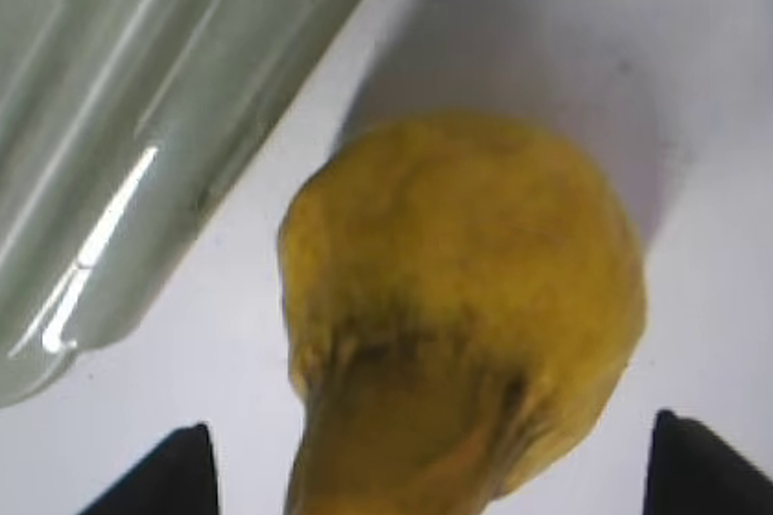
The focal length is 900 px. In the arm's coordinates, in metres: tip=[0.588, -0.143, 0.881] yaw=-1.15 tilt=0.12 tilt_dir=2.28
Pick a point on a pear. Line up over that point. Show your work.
Pear: at (471, 292)
Spot straight below the gripper: (429, 479)
Error right in the picture: about 0.004 m
Error up in the picture: about 0.017 m
Picture right, in the arm's axes = (cos(yaw), sin(yaw)) = (cos(-1.15), sin(-1.15)) = (0.408, -0.913)
Picture up, in the arm's axes = (-sin(yaw), cos(yaw)) = (0.913, 0.408)
Move = error right * picture right + error up * picture up = 0.004 * (0.408, -0.913) + 0.017 * (0.913, 0.408) = (0.017, 0.003) m
New position = tip + move = (0.588, -0.143) + (0.017, 0.003) = (0.605, -0.140) m
Distance to move = sqrt(0.017^2 + 0.003^2) = 0.017 m
Lined up already (within 0.02 m)? 0.017 < 0.02, so yes
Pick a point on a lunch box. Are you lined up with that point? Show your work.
Lunch box: at (47, 124)
Spot straight below the gripper: (429, 479)
Error right in the picture: about -0.059 m
Error up in the picture: about 0.040 m
Picture right, in the arm's axes = (cos(yaw), sin(yaw)) = (cos(-1.15), sin(-1.15)) = (0.408, -0.913)
Picture up, in the arm's axes = (-sin(yaw), cos(yaw)) = (0.913, 0.408)
Move = error right * picture right + error up * picture up = -0.059 * (0.408, -0.913) + 0.040 * (0.913, 0.408) = (0.012, 0.070) m
New position = tip + move = (0.588, -0.143) + (0.012, 0.070) = (0.600, -0.073) m
Distance to move = sqrt(0.012^2 + 0.070^2) = 0.071 m
Lined up (within 0.02 m)? 0.071 >= 0.02, so no
